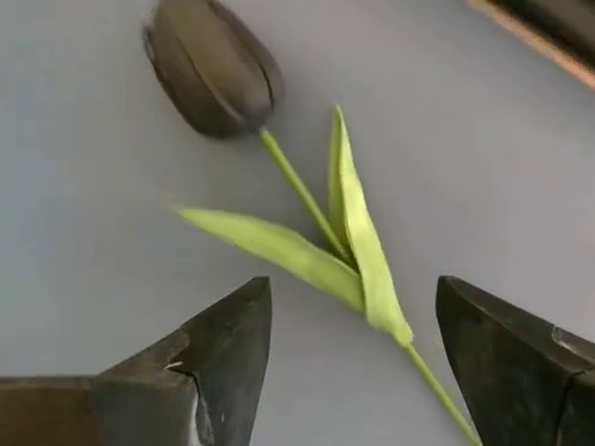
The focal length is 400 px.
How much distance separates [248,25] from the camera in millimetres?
140

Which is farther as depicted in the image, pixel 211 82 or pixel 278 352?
pixel 278 352

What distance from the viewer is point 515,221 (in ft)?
0.549

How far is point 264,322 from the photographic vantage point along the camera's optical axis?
0.316ft

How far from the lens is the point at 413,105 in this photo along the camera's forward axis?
151 millimetres

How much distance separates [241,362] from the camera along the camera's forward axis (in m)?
0.080

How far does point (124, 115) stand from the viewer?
145 millimetres

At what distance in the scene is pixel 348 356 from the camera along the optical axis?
18.0 centimetres

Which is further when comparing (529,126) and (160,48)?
(529,126)

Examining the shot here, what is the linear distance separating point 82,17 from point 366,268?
0.130m

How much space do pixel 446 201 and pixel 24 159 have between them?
160mm

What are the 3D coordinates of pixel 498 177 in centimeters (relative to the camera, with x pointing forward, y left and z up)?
(16.2, -8.3, 1.9)

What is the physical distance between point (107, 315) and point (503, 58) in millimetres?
186

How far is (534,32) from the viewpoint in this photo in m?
0.144

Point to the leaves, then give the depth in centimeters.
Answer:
(345, 242), 15.7 centimeters

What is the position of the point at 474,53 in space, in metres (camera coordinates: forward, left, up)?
(0.148, -0.067, 0.064)

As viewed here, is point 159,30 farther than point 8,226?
No

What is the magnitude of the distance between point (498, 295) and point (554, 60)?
0.100 metres

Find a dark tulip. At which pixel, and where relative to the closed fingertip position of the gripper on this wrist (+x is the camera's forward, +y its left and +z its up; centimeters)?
(212,79), offset (0.9, 4.0, 6.2)
